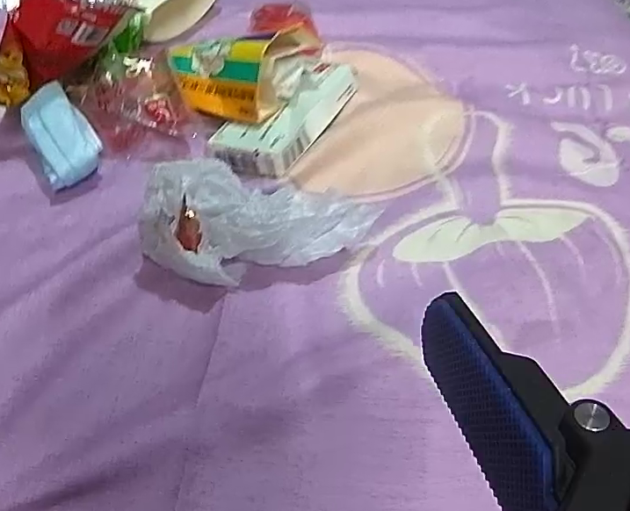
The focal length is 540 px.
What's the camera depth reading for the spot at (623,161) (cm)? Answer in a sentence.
That's 30.9 cm.

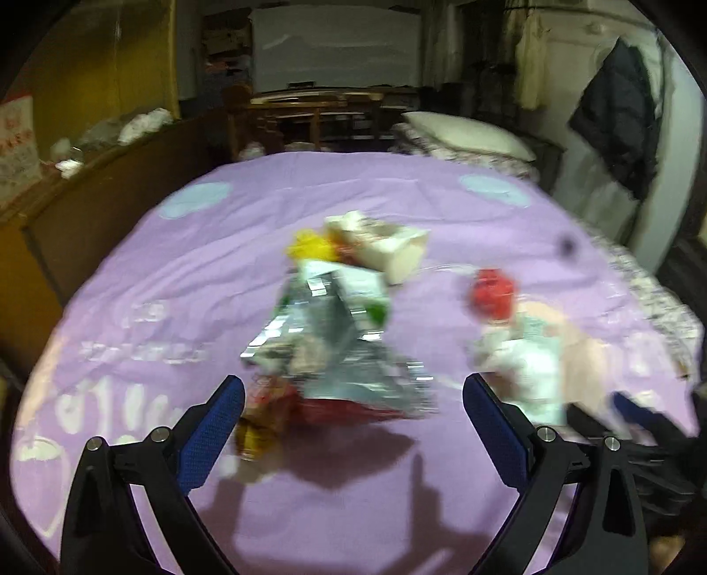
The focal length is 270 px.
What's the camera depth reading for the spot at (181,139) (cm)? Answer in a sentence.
That's 70.6 cm.

